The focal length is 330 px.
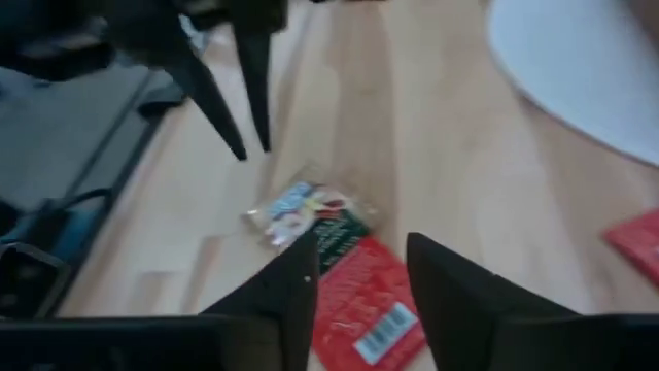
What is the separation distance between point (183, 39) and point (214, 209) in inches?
5.11

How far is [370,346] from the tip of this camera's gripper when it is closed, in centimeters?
7.7

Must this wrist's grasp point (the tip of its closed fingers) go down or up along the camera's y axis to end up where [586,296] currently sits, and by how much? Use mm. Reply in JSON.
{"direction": "down", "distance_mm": 32}

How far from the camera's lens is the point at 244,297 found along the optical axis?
6.5 centimetres

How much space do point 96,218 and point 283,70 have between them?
0.707 ft

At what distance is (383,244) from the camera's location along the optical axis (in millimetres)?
196

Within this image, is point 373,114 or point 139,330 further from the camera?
point 373,114

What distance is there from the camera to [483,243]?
0.594ft

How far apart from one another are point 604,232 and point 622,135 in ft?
0.23

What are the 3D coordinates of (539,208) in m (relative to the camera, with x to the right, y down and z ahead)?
(0.116, 0.012, 0.185)

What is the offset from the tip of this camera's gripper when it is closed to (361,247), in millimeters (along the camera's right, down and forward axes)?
(7, 16, 82)

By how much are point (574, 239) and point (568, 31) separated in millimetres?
189

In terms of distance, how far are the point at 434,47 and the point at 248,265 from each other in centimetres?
24.1

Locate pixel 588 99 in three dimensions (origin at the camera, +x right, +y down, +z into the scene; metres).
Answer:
(0.171, -0.058, 0.219)

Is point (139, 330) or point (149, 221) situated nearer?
point (139, 330)

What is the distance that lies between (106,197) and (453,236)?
0.927 ft

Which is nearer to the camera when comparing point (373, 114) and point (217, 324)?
point (217, 324)

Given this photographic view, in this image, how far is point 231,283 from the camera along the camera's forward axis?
0.676 feet

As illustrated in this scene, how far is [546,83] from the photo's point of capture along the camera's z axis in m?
0.24

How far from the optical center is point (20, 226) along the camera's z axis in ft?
0.73

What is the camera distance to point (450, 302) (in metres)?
0.07

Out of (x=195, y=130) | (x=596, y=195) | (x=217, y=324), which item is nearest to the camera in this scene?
(x=217, y=324)

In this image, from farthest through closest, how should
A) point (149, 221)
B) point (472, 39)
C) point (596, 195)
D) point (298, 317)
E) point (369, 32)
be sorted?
point (369, 32)
point (472, 39)
point (149, 221)
point (596, 195)
point (298, 317)

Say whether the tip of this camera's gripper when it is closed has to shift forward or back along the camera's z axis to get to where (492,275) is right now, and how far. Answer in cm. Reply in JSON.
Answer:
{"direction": "back", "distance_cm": 3.5}

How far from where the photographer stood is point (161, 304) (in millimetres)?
210

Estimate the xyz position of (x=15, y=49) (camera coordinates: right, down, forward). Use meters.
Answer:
(-0.141, -0.061, 0.148)

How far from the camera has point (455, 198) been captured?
0.20 meters
